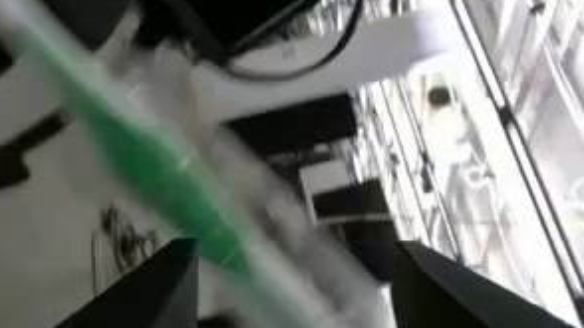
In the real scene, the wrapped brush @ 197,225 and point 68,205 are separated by 3.1 m, point to point.
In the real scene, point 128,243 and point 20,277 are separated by 1.3 m, point to point.
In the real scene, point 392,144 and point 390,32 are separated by 1.0 m, point to point.
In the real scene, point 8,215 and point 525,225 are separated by 3.6 m, point to point.
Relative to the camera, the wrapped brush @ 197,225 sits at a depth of 0.1 m.
